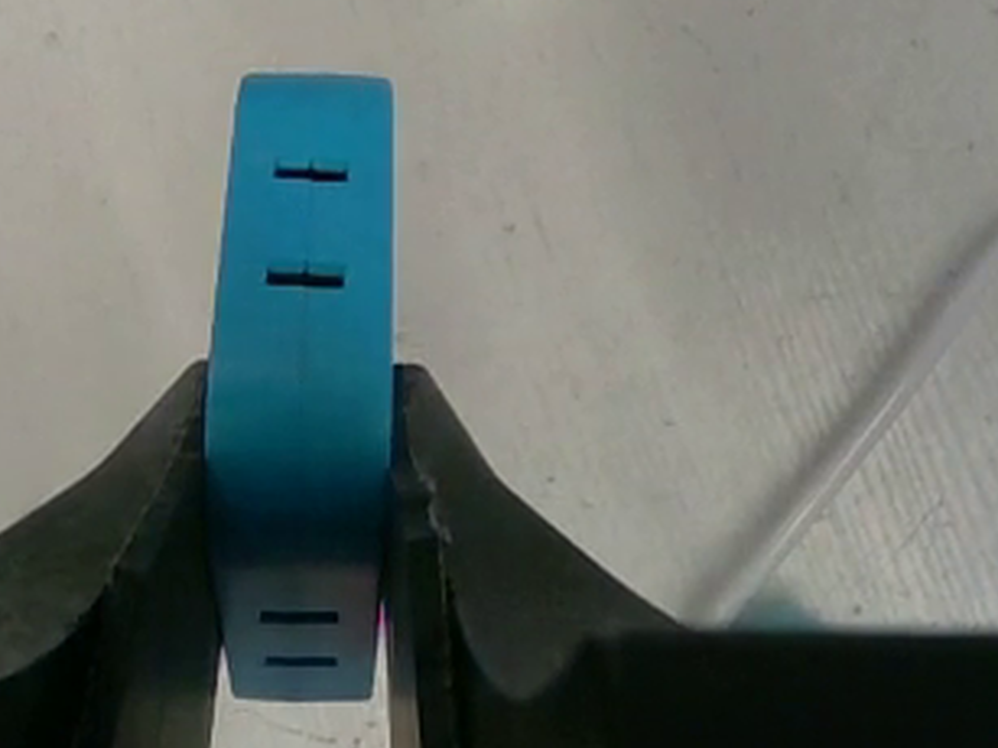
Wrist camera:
1. From end to end, how long is the blue strip at (303,307) (millimeters)? A rough figure will do. Return JSON.
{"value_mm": 68}
2. How far does the camera sit from the blue strip at (303,307) (millimeters)? A rough figure will do. Return JSON.
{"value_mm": 119}
3. I'm curious how wide the blue strip at (303,307) is. Measure in millimeters. A rough figure will do. Return JSON.
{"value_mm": 16}
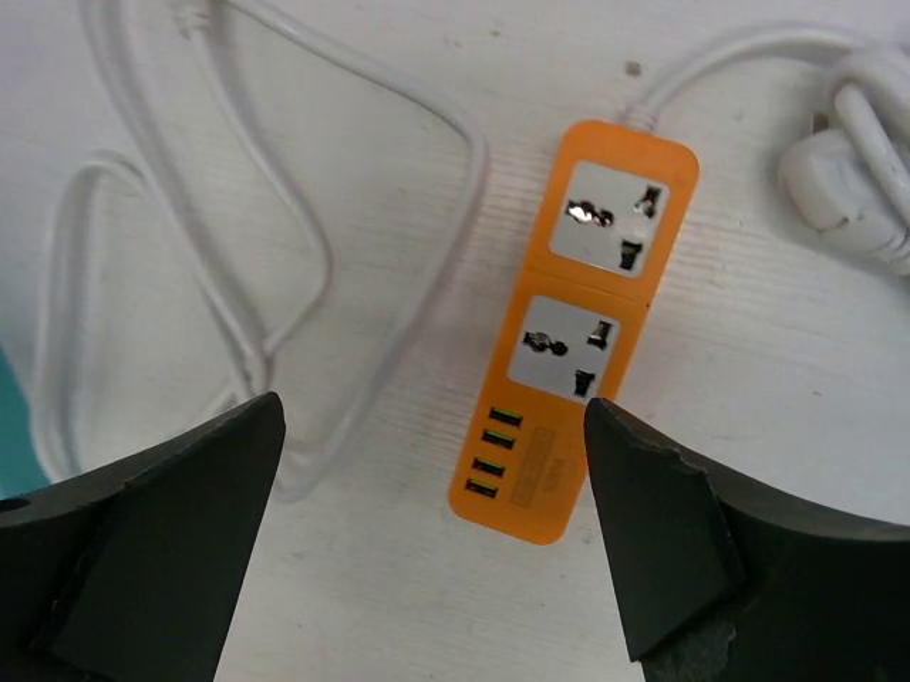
4. From end to end, how long is the power strip at (620,188) (millimeters)? A rough figure will do. Return JSON.
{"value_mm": 155}
5. How far does the camera sit from the power strip at (620,188) (millimeters)? A rough figure will do. Return JSON.
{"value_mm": 192}
6. I'm curious how wide the power strip at (620,188) is. Measure in millimeters. A rough figure will do. Return JSON.
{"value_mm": 47}
